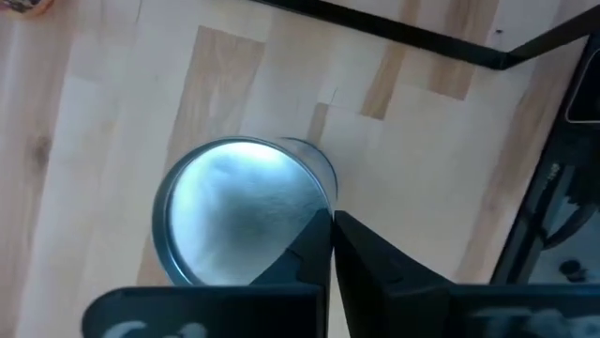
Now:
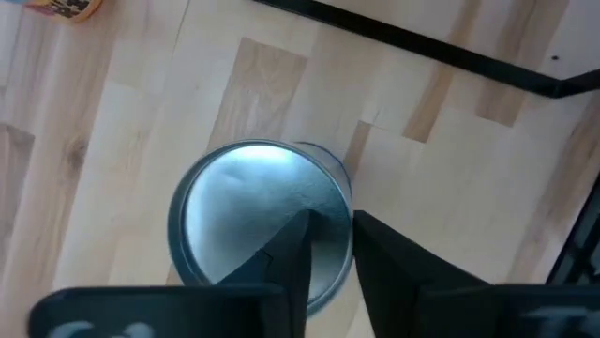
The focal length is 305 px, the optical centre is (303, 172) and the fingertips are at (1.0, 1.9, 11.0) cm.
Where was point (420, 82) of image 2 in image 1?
[374, 61]
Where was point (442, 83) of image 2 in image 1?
[394, 61]
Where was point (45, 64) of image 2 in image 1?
[2, 60]
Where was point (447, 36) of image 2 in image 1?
[398, 14]
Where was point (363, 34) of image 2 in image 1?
[317, 17]
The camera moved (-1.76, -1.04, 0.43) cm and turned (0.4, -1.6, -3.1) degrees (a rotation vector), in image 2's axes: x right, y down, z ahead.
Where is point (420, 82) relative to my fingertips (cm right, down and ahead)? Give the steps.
Same point in image 1: (374, 61)
Lens distortion: small
Corrected for the turn = (374, 61) rotated by (-0.4, 1.6, 3.1) degrees = (389, 67)
Disparity in x = 389 - 420 = -31 px
Pixels from centre = 389 - 303 = 86 px
Depth = (focal length × move right - pixels from centre × move ahead) / disparity = (305 × (-1.76) - 86 × 0.43) / (-31) = (-536.8 - 36.98) / (-31) = -573.78 / (-31) = 18.5 cm
Right of the camera = (x - centre x) × depth / focal length = (420 - 303) × 18.5 / 305 = 7.1 cm
Down from the camera = (y - centre y) × depth / focal length = (82 - 172) × 18.5 / 305 = -5.5 cm
Offset = (right, down, depth) - fingertips = (7.1, -5.5, 18.5) - (1.0, 1.9, 11.0) = (6.1, -7.4, 7.5) cm
If I closed now, would that point be between the fingertips? no
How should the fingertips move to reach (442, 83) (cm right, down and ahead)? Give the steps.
Same point in image 1: (394, 61)
Lens distortion: small
Corrected for the turn = (394, 61) rotated by (-0.4, 1.6, 3.1) degrees = (409, 68)
Disparity in x = 409 - 442 = -33 px
Pixels from centre = 409 - 303 = 106 px
Depth = (focal length × move right - pixels from centre × move ahead) / disparity = (305 × (-1.76) - 106 × 0.43) / (-33) = (-536.8 - 45.58) / (-33) = -582.38 / (-33) = 17.6 cm
Right of the camera = (x - centre x) × depth / focal length = (442 - 303) × 17.6 / 305 = 8.0 cm
Down from the camera = (y - centre y) × depth / focal length = (83 - 172) × 17.6 / 305 = -5.1 cm
Offset = (right, down, depth) - fingertips = (8.0, -5.1, 17.6) - (1.0, 1.9, 11.0) = (7.0, -7.0, 6.6) cm
If I closed now, would that point be between the fingertips? no
